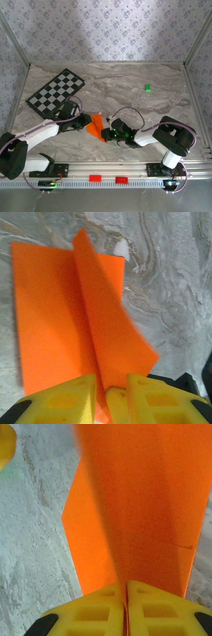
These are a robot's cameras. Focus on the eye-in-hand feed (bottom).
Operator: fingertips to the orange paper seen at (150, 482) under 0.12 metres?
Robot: yes
